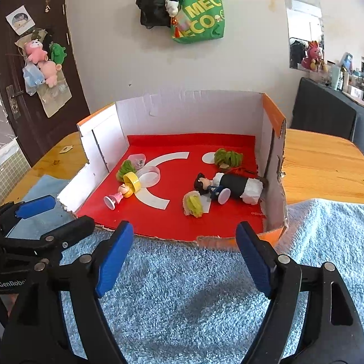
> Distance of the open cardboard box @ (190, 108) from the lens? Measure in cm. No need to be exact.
Looks like 29 cm.
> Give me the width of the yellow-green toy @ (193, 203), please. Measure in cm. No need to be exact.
Around 2 cm, I'd say.
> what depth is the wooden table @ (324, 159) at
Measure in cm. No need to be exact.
Maybe 26 cm.
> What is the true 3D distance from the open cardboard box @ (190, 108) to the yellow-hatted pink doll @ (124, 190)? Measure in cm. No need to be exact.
My estimate is 18 cm.
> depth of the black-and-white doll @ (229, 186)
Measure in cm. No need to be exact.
Maybe 21 cm.
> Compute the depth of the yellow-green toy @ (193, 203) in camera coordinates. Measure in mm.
201 mm or so.
